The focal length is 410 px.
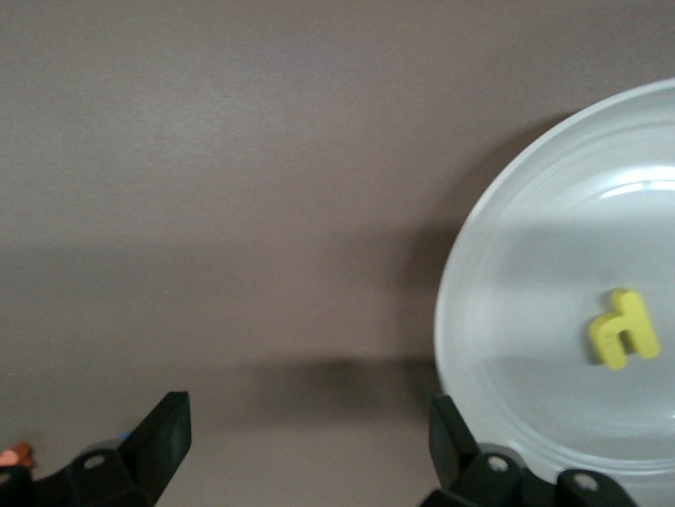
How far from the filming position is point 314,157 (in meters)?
0.196

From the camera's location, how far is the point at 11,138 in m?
0.212

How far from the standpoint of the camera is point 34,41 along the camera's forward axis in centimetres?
20.1

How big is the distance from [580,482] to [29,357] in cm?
27.5

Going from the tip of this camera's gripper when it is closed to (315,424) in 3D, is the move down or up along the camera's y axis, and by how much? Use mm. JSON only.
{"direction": "down", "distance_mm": 32}

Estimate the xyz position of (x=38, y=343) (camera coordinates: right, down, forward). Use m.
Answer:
(-0.173, 0.051, 0.232)

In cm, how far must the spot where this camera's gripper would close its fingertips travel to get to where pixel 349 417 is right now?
6.3

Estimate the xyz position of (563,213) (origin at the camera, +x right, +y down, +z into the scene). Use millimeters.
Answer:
(102, -19, 185)

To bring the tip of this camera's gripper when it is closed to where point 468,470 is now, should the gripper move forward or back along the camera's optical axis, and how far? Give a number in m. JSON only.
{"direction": "back", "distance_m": 0.061}

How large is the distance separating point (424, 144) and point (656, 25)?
106mm

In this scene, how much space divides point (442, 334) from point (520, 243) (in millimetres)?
56

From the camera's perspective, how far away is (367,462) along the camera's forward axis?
222 millimetres

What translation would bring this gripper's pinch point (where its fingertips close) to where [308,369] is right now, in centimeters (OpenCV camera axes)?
(-0.6, 0.1, 5.3)

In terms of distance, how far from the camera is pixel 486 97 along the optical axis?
0.600ft

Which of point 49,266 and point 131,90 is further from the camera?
point 49,266

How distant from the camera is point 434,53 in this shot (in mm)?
182

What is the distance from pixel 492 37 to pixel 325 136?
8.5 centimetres

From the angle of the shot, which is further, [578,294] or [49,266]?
[49,266]

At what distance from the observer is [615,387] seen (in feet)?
0.646

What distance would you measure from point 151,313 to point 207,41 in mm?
141

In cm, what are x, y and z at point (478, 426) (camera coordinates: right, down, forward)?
(6.6, 8.2, 19.4)

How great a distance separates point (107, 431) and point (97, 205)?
132mm

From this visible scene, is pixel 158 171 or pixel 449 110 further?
pixel 158 171

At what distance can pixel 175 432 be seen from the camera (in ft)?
0.447

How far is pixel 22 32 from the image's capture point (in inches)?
7.91
